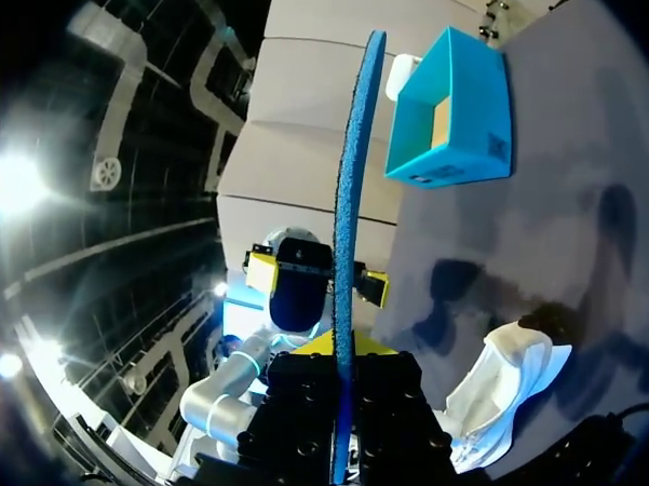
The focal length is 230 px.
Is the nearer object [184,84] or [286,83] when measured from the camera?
[286,83]

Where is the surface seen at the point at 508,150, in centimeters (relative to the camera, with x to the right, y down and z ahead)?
(31.0, -16.3, 27.1)

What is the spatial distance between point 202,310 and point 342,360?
6.724 meters

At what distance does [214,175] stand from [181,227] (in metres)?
1.556

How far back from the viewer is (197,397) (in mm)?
355

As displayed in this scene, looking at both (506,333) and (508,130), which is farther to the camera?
(508,130)

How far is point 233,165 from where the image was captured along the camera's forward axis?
162.6 centimetres

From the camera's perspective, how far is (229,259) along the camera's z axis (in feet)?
6.514

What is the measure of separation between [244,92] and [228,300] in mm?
5589

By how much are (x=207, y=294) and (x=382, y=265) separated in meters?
5.659

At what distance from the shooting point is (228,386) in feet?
1.357

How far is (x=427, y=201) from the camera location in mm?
625

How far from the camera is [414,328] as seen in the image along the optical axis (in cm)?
56.7

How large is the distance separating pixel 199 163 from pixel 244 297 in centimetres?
407.8

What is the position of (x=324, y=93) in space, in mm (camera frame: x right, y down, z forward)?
(-27, -1221, 1570)

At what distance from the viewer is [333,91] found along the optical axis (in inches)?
61.28

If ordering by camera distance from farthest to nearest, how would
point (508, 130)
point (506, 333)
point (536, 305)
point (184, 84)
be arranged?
1. point (184, 84)
2. point (508, 130)
3. point (536, 305)
4. point (506, 333)

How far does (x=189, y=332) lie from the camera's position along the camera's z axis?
502.4cm

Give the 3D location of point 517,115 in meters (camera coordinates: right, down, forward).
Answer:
(0.336, -0.235, 0.245)

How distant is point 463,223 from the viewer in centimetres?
42.3

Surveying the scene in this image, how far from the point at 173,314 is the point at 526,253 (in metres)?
6.041

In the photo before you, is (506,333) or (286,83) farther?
(286,83)

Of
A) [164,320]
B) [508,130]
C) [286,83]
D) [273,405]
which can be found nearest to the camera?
[273,405]
